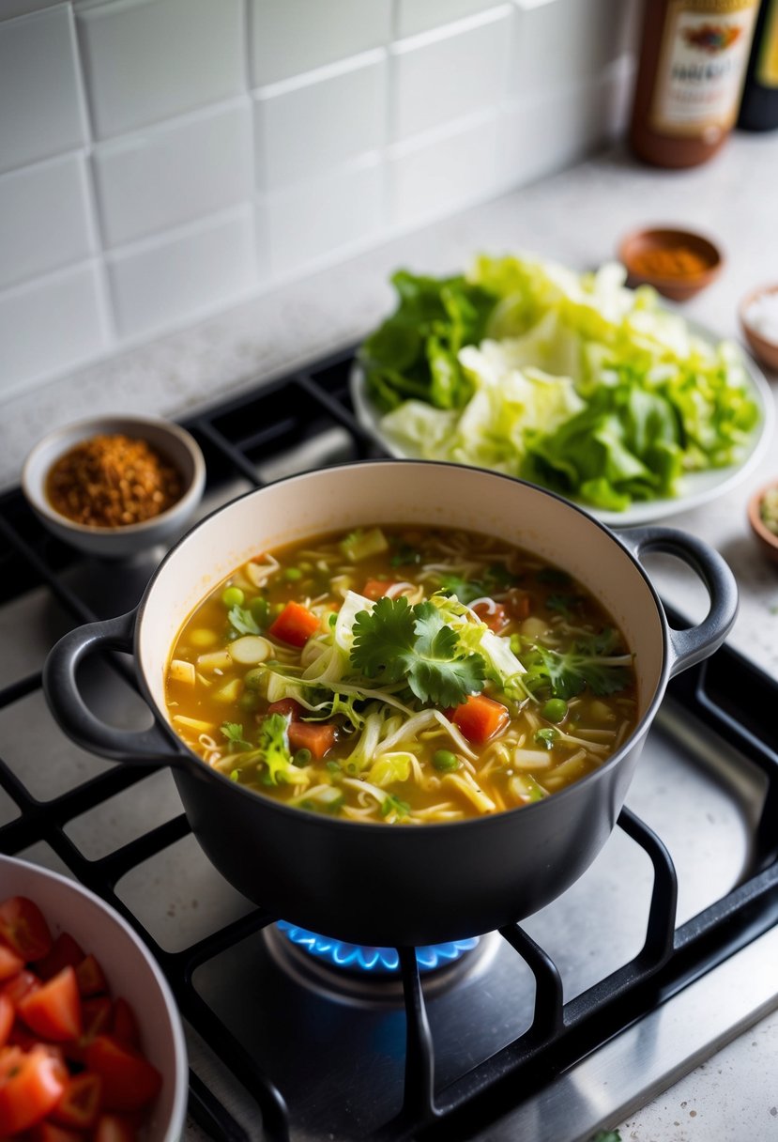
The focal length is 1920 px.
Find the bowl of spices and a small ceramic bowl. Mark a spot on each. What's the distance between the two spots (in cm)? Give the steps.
Bowl of spices: pixel (115, 482), depth ≈ 101.7 cm
Small ceramic bowl: pixel (127, 532), depth ≈ 99.7 cm
Difference in the image plane ≈ 2.8 cm
Depth difference = 101.7 - 99.7 = 2.0 cm
Total distance = √(difference in the image plane² + depth difference²) = √(2.8² + 2.0²) = 3.4 cm
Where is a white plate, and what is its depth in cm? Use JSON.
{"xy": [636, 511], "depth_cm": 106.5}
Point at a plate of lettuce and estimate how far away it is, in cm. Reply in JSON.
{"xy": [564, 387], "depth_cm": 110.0}
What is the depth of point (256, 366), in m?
1.17
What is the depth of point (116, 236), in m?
1.11
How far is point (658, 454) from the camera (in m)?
1.08
